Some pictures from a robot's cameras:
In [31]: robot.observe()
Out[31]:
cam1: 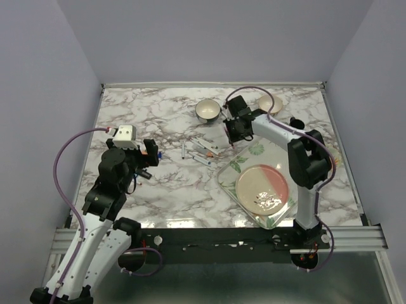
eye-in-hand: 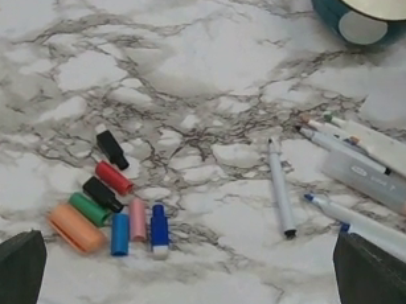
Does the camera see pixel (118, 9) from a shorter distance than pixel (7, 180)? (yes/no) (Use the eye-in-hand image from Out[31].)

no

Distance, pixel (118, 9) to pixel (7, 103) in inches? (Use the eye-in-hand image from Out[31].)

about 5 inches

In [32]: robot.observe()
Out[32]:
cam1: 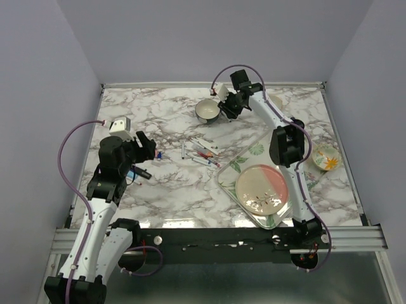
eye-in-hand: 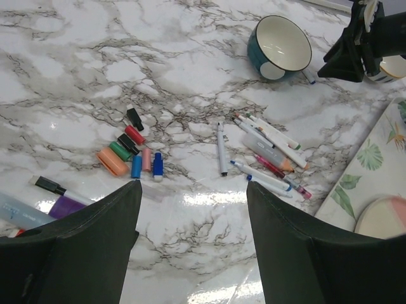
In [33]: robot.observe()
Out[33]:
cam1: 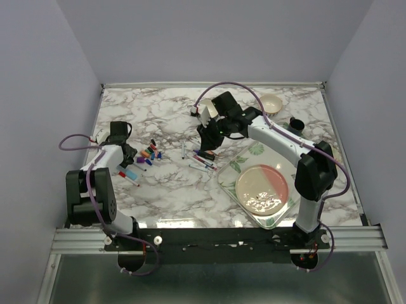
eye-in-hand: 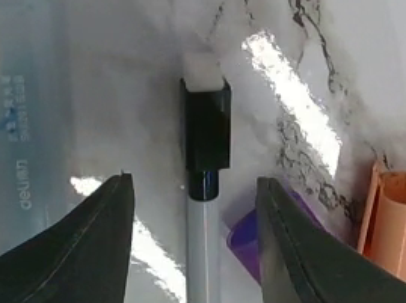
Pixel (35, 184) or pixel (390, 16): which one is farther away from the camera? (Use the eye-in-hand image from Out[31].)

pixel (390, 16)

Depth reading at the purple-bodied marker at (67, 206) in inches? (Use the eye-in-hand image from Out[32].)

about 11 inches

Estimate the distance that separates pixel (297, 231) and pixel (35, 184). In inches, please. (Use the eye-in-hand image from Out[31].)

about 8 inches

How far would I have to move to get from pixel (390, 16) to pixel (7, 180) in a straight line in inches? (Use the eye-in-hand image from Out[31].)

about 15 inches

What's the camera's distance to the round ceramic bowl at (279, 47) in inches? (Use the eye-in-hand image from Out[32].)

about 19 inches

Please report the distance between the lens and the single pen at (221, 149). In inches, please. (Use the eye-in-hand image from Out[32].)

about 15 inches

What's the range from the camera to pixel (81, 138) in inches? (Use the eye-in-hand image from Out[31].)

about 17 inches

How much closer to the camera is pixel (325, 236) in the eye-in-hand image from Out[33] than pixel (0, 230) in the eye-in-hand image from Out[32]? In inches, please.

7 inches

